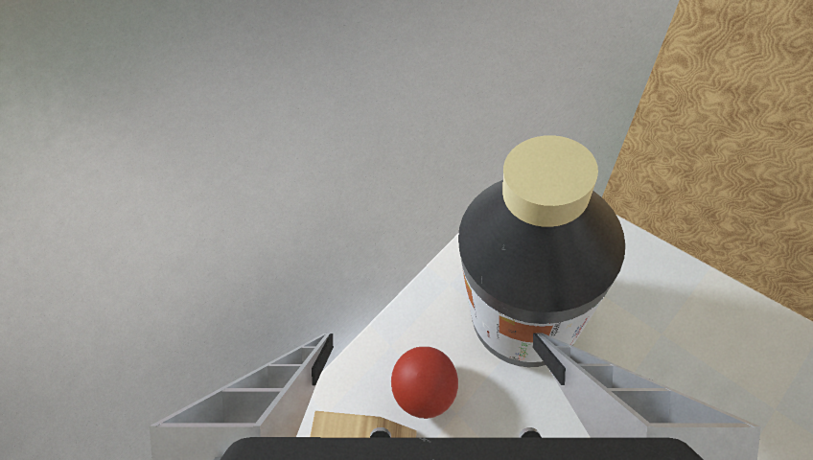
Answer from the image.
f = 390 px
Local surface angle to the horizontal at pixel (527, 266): 54 degrees
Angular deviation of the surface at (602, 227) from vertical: 35 degrees
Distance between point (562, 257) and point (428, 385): 11.1 cm
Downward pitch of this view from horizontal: 57 degrees
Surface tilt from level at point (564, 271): 55 degrees
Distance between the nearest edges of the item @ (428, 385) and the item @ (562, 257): 2.4 cm
